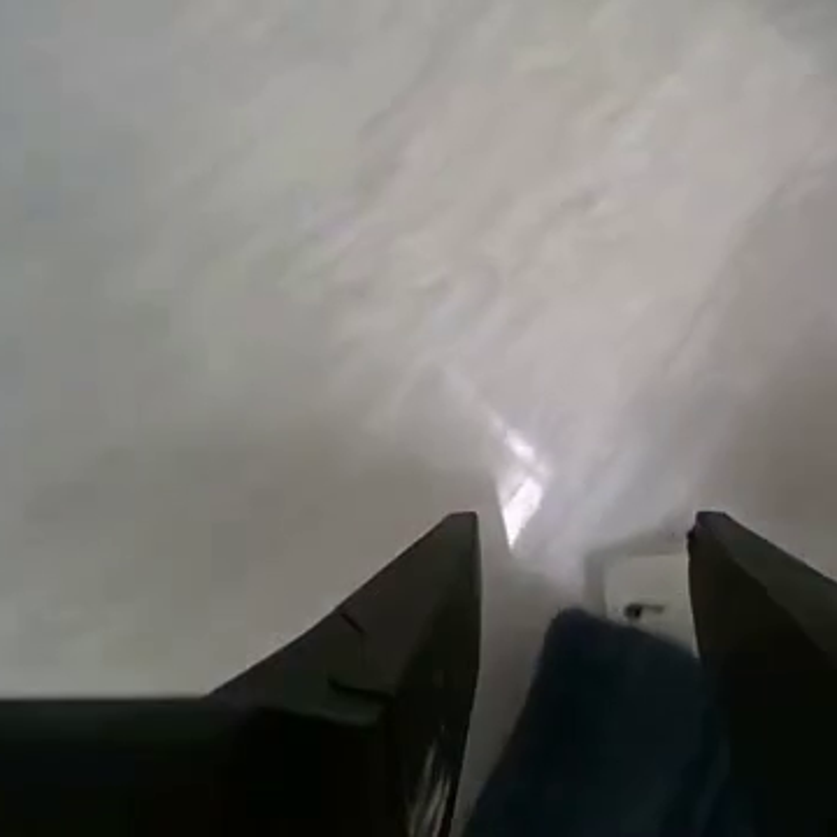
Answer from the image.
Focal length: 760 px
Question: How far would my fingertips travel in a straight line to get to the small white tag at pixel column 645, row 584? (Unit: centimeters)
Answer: I'd put it at 8.3 cm.

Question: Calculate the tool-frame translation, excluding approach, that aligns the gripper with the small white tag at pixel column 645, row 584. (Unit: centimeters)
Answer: It's 2.3 cm to the right and 4.7 cm down in the gripper's frame.

